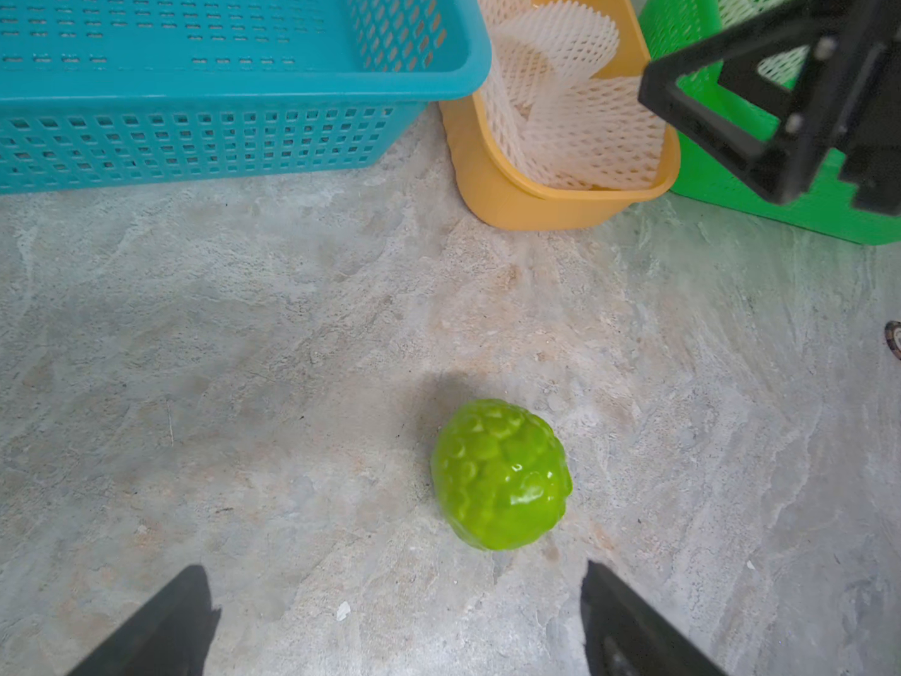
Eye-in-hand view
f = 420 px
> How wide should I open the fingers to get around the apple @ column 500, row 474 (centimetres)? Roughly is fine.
7 centimetres
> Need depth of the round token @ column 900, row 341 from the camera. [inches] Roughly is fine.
17 inches
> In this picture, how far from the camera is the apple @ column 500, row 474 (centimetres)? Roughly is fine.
21 centimetres
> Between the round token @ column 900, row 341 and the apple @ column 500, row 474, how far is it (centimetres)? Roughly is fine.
50 centimetres
